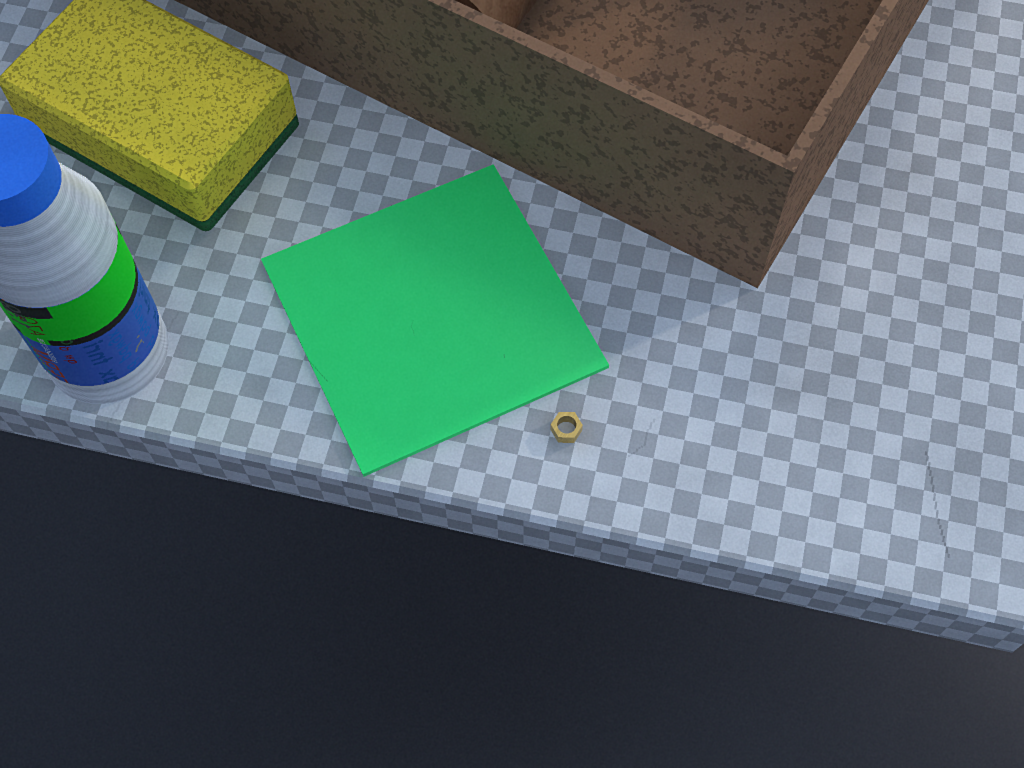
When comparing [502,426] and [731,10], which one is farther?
[731,10]

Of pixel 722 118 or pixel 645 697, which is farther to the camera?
pixel 645 697

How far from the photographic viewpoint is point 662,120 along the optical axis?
0.458 meters

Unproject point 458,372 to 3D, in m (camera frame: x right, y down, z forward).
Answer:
(-0.019, -0.004, 0.494)

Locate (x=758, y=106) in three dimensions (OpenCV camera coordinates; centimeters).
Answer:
(9.6, -10.8, 54.3)

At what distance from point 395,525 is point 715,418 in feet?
2.604

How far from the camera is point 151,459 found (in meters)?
0.508

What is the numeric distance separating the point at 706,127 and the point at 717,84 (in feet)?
0.341

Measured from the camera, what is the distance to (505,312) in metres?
0.504

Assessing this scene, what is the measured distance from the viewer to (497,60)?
0.481m

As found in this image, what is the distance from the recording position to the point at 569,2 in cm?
56.5

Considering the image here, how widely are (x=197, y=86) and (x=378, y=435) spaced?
14.8 cm

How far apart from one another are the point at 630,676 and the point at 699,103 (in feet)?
2.442

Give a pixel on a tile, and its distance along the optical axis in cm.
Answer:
[432,318], 50.3 cm

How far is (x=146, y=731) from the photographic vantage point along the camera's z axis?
46.29 inches

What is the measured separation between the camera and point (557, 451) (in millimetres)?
484

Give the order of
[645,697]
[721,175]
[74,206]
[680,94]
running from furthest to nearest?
[645,697] > [680,94] > [721,175] > [74,206]

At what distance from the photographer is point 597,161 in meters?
0.499
